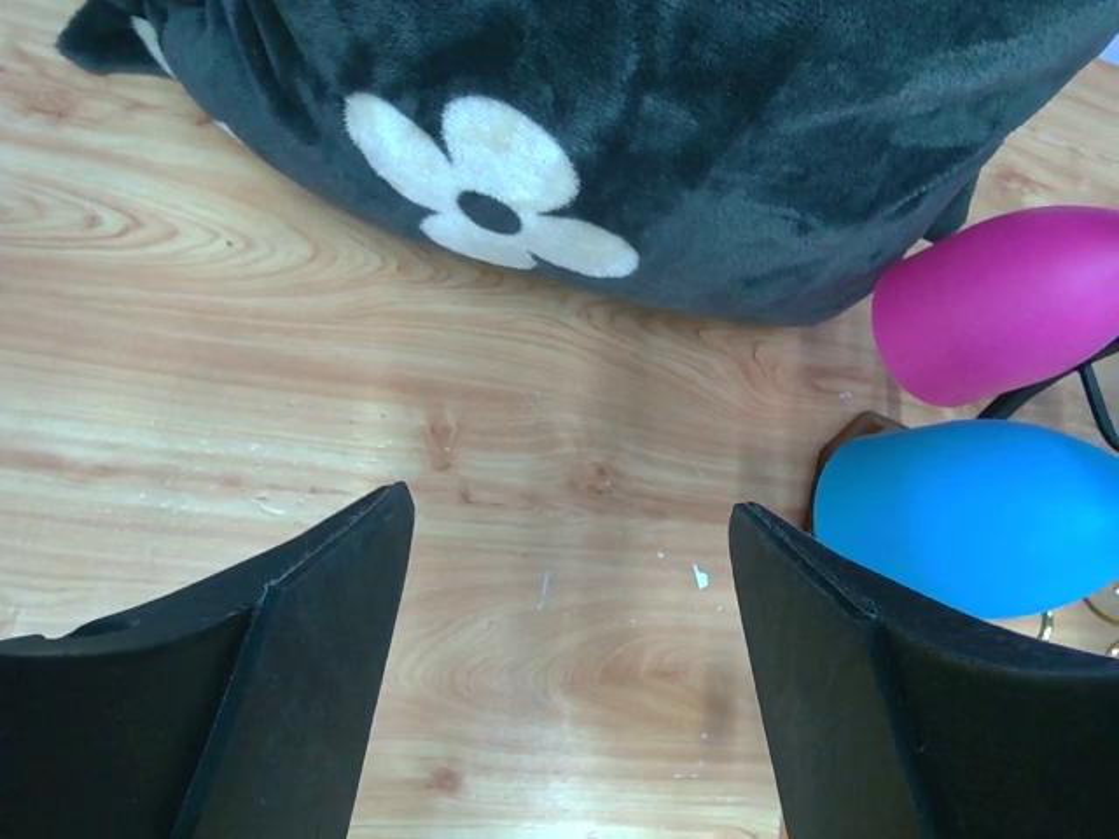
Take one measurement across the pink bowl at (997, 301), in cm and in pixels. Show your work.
Real size ≈ 7.5 cm
Opposite edges: (980, 223), (1029, 384)
Apparent size = sqrt((1029 - 980)^2 + (384 - 223)^2) = 168 px
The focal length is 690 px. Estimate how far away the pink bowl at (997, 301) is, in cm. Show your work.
Depth = focal length * real size / apparent size = 690 * 7.5 / 168 = 30.8 cm
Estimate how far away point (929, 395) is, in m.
0.336
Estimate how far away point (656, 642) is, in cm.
38.2
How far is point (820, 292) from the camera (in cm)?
32.8
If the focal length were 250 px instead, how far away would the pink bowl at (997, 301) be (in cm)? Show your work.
Depth = focal length * real size / apparent size = 250 * 7.5 / 168 = 11.2 cm
